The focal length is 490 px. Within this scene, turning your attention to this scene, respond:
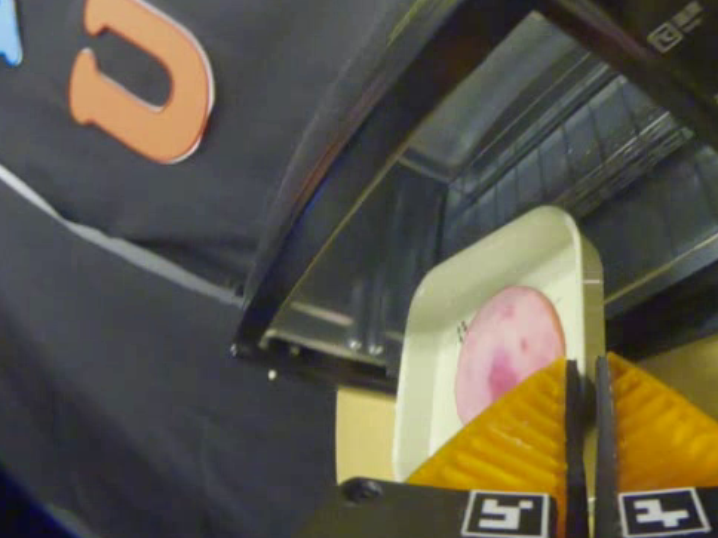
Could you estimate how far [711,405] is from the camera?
18.4 cm

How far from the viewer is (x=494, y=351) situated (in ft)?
0.647

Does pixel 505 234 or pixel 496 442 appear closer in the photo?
pixel 496 442

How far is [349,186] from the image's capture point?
14.5 cm

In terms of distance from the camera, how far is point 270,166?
67.6 cm

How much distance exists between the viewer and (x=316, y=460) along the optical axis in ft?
3.524

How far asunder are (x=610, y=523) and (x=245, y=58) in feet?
2.106

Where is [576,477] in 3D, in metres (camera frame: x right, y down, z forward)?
(0.039, 0.053, 0.087)

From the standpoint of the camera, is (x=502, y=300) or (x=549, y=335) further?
(x=502, y=300)

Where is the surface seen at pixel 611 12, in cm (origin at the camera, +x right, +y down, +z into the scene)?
(4.4, -5.6, 6.8)

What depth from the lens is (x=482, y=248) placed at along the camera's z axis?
222mm

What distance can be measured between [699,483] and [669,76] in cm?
10.2

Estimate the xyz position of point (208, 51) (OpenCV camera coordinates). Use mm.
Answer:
(-234, -299, 568)

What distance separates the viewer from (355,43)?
517 mm

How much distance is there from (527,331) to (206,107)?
1.973ft

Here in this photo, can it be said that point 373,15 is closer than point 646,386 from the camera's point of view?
No

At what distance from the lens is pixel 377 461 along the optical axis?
50.5 cm

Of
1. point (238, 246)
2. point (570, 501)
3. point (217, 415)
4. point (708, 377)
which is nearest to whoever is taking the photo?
point (570, 501)

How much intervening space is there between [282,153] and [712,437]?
645mm

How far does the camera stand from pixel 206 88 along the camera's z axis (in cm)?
60.9

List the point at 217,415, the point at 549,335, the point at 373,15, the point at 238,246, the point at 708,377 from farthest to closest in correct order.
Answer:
the point at 217,415
the point at 238,246
the point at 373,15
the point at 708,377
the point at 549,335

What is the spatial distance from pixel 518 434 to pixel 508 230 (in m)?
0.122
